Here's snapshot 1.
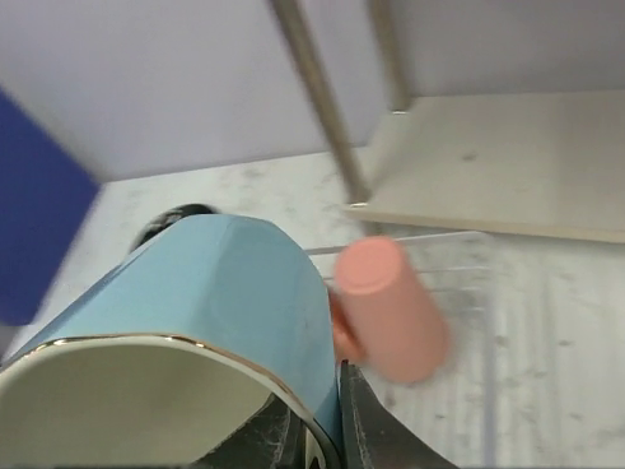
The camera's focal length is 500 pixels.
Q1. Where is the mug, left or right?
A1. left

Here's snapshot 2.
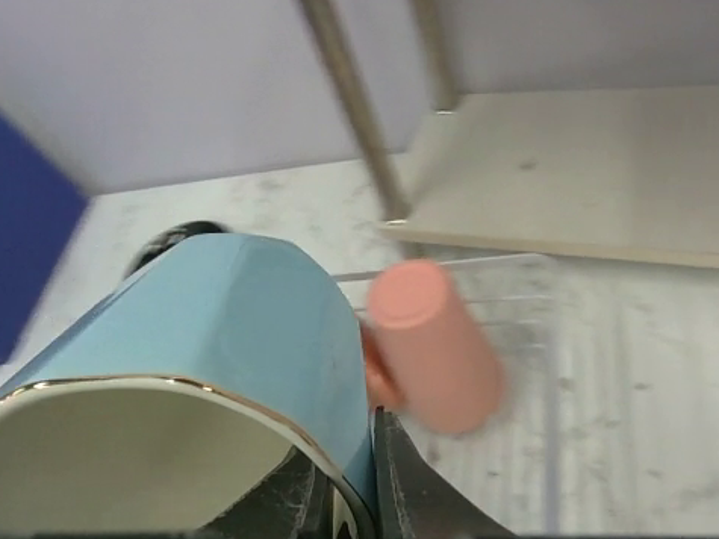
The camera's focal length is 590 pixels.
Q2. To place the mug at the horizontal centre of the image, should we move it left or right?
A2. right

